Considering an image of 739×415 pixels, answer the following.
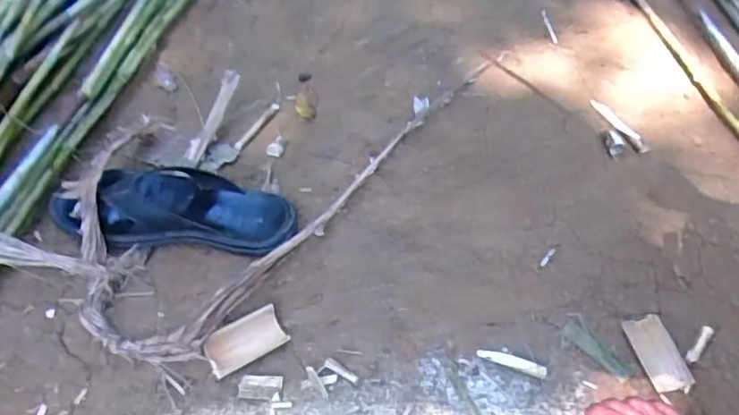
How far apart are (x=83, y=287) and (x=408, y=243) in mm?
372

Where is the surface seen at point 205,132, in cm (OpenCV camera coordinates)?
(-22.4, -10.2, 82.3)

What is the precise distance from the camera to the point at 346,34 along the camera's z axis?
1092 mm

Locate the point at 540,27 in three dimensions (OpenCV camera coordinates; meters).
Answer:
(0.337, -0.355, 1.186)

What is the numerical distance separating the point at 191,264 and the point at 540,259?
1.365ft

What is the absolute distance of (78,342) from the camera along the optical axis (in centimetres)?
61.5

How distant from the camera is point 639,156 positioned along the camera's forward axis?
89.4 centimetres

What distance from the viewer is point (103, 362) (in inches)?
23.90

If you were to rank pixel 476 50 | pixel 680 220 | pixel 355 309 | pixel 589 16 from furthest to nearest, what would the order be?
pixel 589 16 → pixel 476 50 → pixel 680 220 → pixel 355 309

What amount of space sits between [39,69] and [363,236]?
534 millimetres

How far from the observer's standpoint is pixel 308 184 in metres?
0.81

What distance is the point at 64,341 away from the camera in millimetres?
616

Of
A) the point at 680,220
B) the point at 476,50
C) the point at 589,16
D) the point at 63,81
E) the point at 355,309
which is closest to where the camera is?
the point at 355,309

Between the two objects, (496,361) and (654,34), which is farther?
(654,34)

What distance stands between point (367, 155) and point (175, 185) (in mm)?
265

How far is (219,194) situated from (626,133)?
61.5cm

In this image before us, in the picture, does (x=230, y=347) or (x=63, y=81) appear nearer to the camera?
(x=230, y=347)

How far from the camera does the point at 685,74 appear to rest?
105.2 cm

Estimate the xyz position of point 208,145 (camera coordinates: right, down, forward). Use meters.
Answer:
(-0.222, -0.086, 0.833)

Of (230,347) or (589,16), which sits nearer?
(230,347)

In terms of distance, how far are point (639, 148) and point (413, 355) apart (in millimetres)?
513

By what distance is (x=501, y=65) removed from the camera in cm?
104.3

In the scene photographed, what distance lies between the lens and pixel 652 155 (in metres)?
0.90
